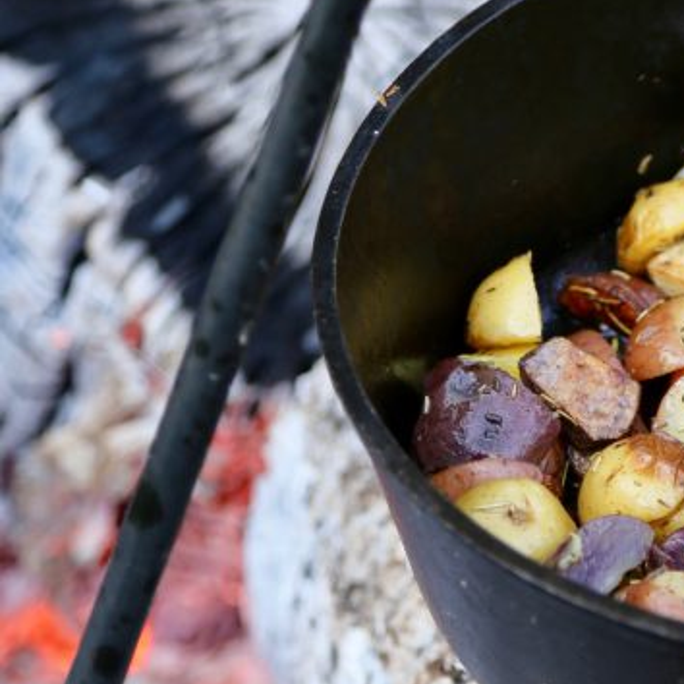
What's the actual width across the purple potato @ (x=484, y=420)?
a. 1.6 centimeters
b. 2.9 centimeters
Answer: b.
